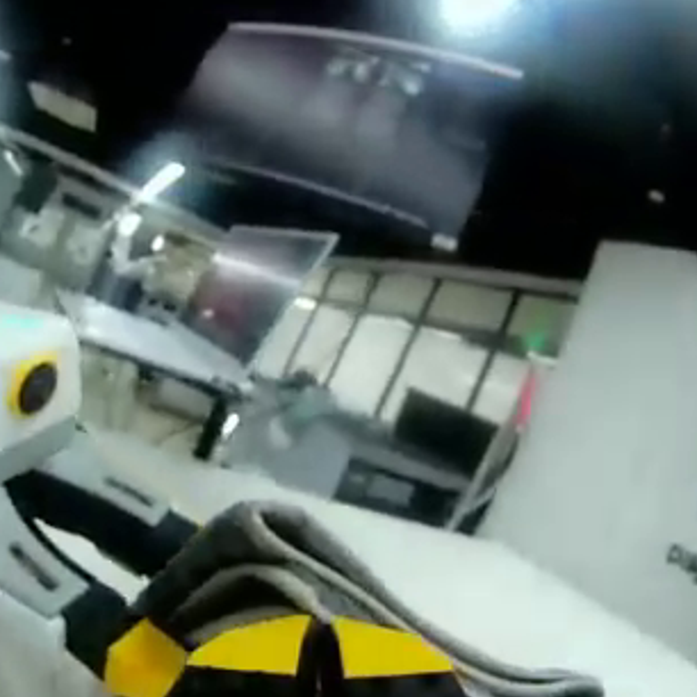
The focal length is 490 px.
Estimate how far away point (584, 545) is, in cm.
243.8
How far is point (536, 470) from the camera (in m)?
2.79
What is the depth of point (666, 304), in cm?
240.7
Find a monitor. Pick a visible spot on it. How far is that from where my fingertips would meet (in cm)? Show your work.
Where the fingertips would meet: at (347, 596), depth ≈ 12.8 cm
Monitor: at (258, 269), depth ≈ 76.6 cm
Ahead = object depth - fingertip depth = 76.6 - 12.8 = 63.8 cm
Right of the fingertips ≈ -9.1 cm
Down from the fingertips ≈ -26.4 cm
Total distance = √(ahead² + right² + down²) = √(63.8² + (-9.1)² + (-26.4)²) = 69.6 cm
